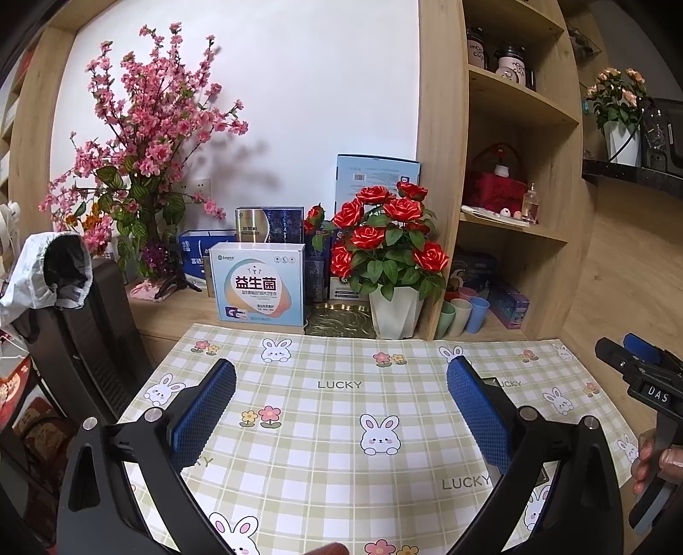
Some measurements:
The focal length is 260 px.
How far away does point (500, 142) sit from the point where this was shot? Around 73.7cm.
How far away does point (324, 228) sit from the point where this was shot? Around 63.4cm.
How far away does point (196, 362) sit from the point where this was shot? Around 54.4cm.
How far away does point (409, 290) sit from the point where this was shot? Around 62.5cm.
